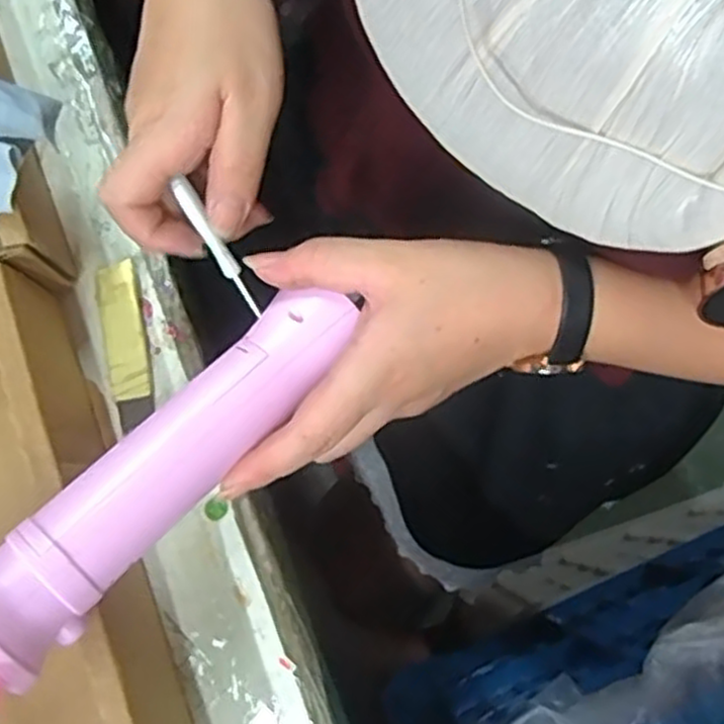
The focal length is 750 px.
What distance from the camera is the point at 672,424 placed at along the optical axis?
0.490 meters

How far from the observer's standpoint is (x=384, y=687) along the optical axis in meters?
0.692

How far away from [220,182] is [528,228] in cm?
14.7

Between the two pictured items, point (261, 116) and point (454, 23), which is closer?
point (454, 23)

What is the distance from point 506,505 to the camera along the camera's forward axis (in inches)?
20.41

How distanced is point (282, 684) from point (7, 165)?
25.1 centimetres

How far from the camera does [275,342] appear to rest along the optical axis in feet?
0.986

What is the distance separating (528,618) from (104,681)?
20.23 inches

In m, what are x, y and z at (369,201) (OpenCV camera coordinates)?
(0.004, -0.086, 0.403)

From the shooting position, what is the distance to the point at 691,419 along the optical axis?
50.0 cm

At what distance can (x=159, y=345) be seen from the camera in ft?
1.199

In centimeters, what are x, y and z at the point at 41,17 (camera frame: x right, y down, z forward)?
(-17.0, -18.3, 40.0)

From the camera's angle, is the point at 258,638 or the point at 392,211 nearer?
the point at 258,638

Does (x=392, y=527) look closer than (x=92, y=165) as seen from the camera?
No

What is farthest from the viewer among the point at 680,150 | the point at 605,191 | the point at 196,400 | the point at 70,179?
the point at 70,179

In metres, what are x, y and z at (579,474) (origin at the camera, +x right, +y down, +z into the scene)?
(0.144, 0.075, 0.499)

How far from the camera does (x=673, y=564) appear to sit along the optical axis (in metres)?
0.711

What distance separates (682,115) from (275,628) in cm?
26.0

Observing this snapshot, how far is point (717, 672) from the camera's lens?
355 mm

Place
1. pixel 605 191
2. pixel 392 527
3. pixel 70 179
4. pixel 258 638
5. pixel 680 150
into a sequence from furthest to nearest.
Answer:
pixel 392 527, pixel 70 179, pixel 258 638, pixel 605 191, pixel 680 150

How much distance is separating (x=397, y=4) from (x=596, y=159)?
0.091 meters

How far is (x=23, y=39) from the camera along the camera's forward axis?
0.398 m

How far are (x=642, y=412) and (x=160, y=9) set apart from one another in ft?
1.158
